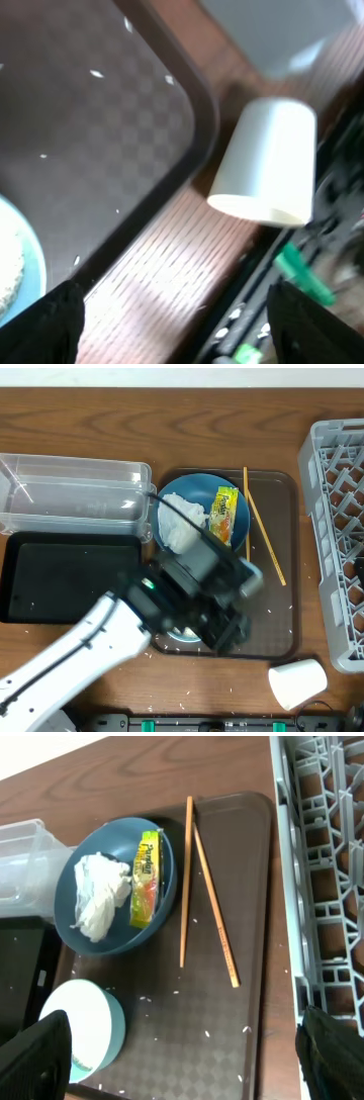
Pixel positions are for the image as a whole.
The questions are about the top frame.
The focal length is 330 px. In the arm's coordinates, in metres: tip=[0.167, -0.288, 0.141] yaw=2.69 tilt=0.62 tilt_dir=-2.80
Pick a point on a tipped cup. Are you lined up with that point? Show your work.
Tipped cup: pixel (265, 161)
Where the gripper would land if it went straight down: (77, 224)
Error right in the image ≈ 0.114 m
Error up in the image ≈ 0.045 m
Image right, in the arm's axes = (cos(yaw), sin(yaw)) = (cos(2.69), sin(2.69)) = (-0.900, 0.436)
Image up, in the arm's axes = (-sin(yaw), cos(yaw)) = (-0.436, -0.900)
Move = error right × image right + error up × image up = 0.114 × (-0.900, 0.436) + 0.045 × (-0.436, -0.900) = (-0.122, 0.009) m
Goal = tip + move = (0.167, -0.288) + (-0.122, 0.009) = (0.045, -0.279) m
Length of the move = √((-0.122)² + 0.009²) = 0.122 m
Lined up (within 0.02 m)? 0.122 ≥ 0.02, so no
